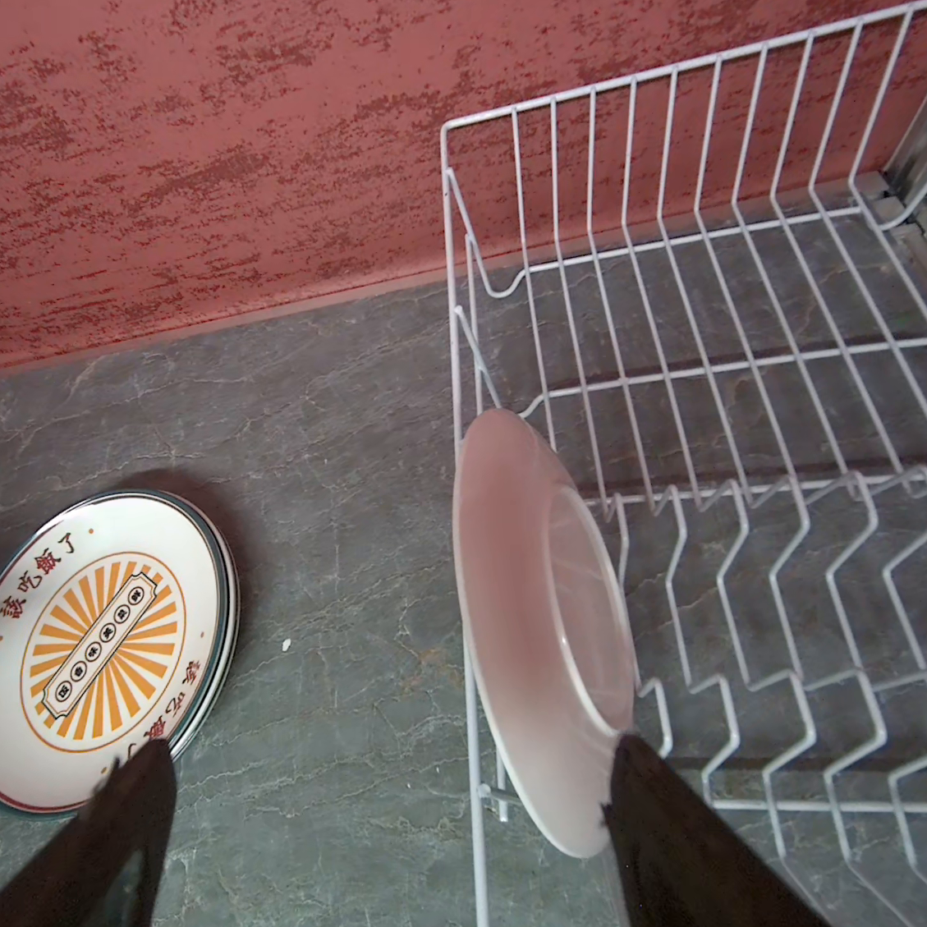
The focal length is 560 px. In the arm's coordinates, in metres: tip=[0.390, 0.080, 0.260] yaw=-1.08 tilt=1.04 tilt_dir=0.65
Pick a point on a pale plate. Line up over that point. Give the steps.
Pale plate: at (548, 641)
Going straight down, the gripper lands at: (473, 801)
Gap right in the image ~ 0.034 m
Gap up in the image ~ 0.047 m
Image right, in the arm's axes = (cos(yaw), sin(yaw)) = (cos(-1.08), sin(-1.08)) = (0.471, -0.882)
Image up, in the arm's axes = (-sin(yaw), cos(yaw)) = (0.882, 0.471)
Move = gap right * image right + gap up * image up = 0.034 * (0.471, -0.882) + 0.047 * (0.882, 0.471) = (0.057, -0.008) m
Goal = tip + move = (0.390, 0.080) + (0.057, -0.008) = (0.447, 0.072) m
Length of the move = sqrt(0.057**2 + (-0.008)**2) = 0.058 m
Lined up before the move (within 0.02 m)? 0.058 >= 0.02, so no
